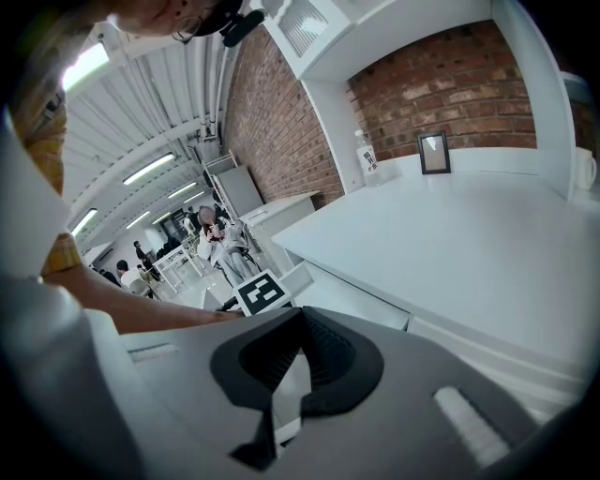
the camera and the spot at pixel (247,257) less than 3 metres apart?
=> Yes
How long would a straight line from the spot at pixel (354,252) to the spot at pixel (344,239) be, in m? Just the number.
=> 0.049
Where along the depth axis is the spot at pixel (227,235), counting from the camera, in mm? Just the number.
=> 1470
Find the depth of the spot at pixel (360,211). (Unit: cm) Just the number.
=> 32.8
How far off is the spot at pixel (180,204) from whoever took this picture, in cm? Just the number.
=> 346.2
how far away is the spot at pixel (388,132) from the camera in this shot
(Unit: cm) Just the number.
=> 48.5
